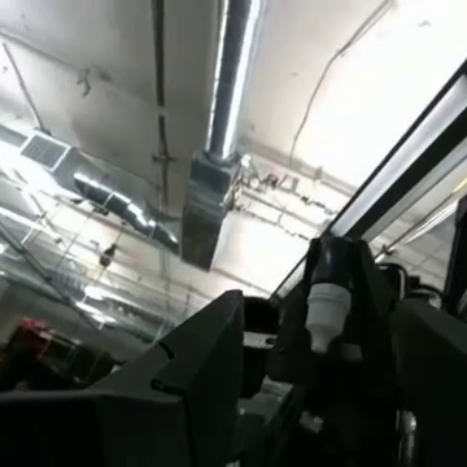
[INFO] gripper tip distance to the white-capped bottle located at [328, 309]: 2.1 inches
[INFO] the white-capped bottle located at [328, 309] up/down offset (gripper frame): down 1.0 inches
